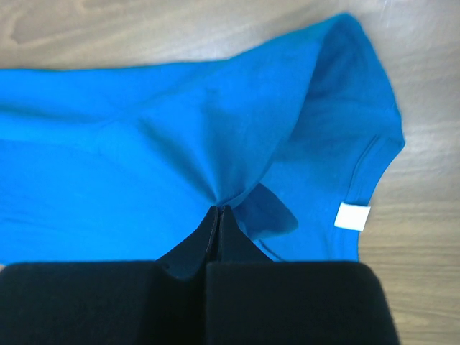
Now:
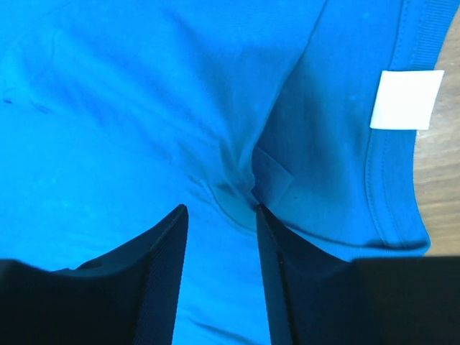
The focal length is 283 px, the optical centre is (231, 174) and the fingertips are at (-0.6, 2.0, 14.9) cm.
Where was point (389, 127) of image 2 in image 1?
[342, 228]
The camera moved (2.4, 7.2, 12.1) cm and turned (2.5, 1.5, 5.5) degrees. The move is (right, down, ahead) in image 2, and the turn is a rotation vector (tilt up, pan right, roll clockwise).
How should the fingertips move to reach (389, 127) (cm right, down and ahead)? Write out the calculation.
In image 1: (342, 228)
Lens distortion: small
Corrected for the turn = (342, 228) rotated by (-2.5, -1.5, -5.5) degrees = (340, 230)
Parallax in y = 230 - 127 = 103 px
Pixels from centre = 230 - 174 = 56 px
Depth = (focal length * move down - pixels from centre * move ahead) / parallax = (283 * 7.2 - 56 * 12.1) / 103 = (2037.6 - 677.6) / 103 = 1360 / 103 = 13.2 cm
Right of the camera = (x - centre x) * depth / focal length = (389 - 231) * 13.2 / 283 = 7.4 cm
Down from the camera = (y - centre y) * depth / focal length = (127 - 174) * 13.2 / 283 = -2.2 cm
From the fingertips = (right, down, depth) - fingertips = (7.4, -2.2, 13.2) - (-0.6, 2.0, 14.9) = (8.0, -4.2, -1.7) cm
Between the fingers? no
